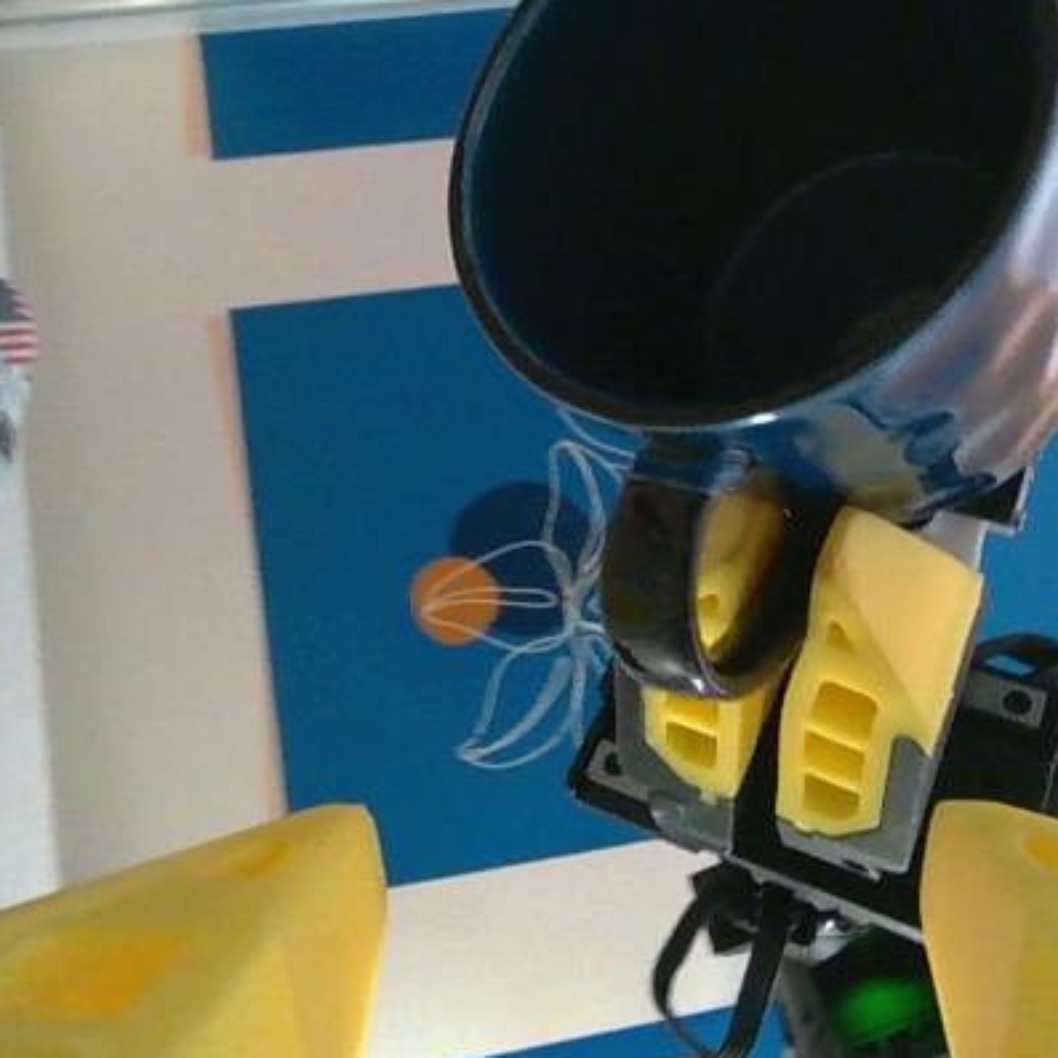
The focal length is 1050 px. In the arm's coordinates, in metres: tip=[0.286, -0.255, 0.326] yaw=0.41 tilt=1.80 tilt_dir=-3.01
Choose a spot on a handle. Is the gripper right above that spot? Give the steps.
Handle: pixel (654, 539)
Spot straight below the gripper: left of the image
Gap right in the image ≈ -0.052 m (measured in the arm's xy plane; from this camera angle, the point appears right of the landing spot)
Gap up in the image ≈ 0.015 m
Image right, in the arm's axes = (cos(yaw), sin(yaw)) = (cos(0.41), sin(0.41)) = (0.917, 0.399)
Image up, in the arm's axes = (-sin(yaw), cos(yaw)) = (-0.399, 0.917)
Move = gap right × image right + gap up × image up = -0.052 × (0.917, 0.399) + 0.015 × (-0.399, 0.917) = (-0.054, -0.007) m
Goal = tip + move = (0.286, -0.255) + (-0.054, -0.007) = (0.232, -0.262) m
Distance to move = √((-0.054)² + (-0.007)²) = 0.054 m
Lined up (within 0.02 m)? 0.054 ≥ 0.02, so no
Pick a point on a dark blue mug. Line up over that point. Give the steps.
Dark blue mug: pixel (774, 198)
Spot straight below the gripper: left of the image
Gap right in the image ≈ -0.138 m (measured in the arm's xy plane; from this camera angle, the point appears right of the landing spot)
Gap up in the image ≈ 0.013 m
Image right, in the arm's axes = (cos(yaw), sin(yaw)) = (cos(0.41), sin(0.41)) = (0.917, 0.399)
Image up, in the arm's axes = (-sin(yaw), cos(yaw)) = (-0.399, 0.917)
Move = gap right × image right + gap up × image up = -0.138 × (0.917, 0.399) + 0.013 × (-0.399, 0.917) = (-0.132, -0.043) m
Goal = tip + move = (0.286, -0.255) + (-0.132, -0.043) = (0.154, -0.298) m
Distance to move = √((-0.132)² + (-0.043)²) = 0.139 m
Already lined up (within 0.02 m)? 0.139 ≥ 0.02, so no
